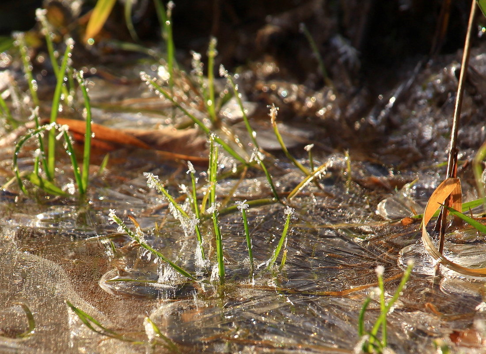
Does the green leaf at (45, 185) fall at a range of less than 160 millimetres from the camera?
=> No
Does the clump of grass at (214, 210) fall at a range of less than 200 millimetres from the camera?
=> No
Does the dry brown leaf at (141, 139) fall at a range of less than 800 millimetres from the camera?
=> Yes
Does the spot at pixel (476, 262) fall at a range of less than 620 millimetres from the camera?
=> Yes
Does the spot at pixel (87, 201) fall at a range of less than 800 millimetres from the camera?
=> Yes
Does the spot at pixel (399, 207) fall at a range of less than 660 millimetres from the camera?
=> Yes
